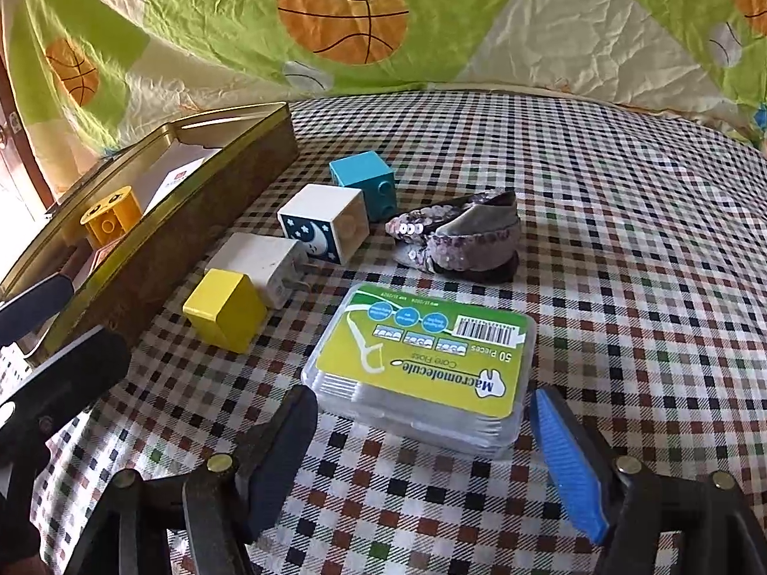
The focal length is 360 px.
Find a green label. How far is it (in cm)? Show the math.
Pixel: (435, 350)
Edge pixels: (338, 321), (519, 369)
Apparent size = √((519 − 338)² + (369 − 321)²) = 187 px
Physical size ≈ 6.8 cm
Depth = focal length × physical size ÷ apparent size = 360 × 6.8 ÷ 187 = 13.1 cm
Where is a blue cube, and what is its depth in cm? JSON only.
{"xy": [364, 171], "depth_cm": 20.4}
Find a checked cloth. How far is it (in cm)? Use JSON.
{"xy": [705, 326], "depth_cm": 14.9}
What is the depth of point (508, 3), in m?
0.29
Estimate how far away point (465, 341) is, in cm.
12.4
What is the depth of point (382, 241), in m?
0.20
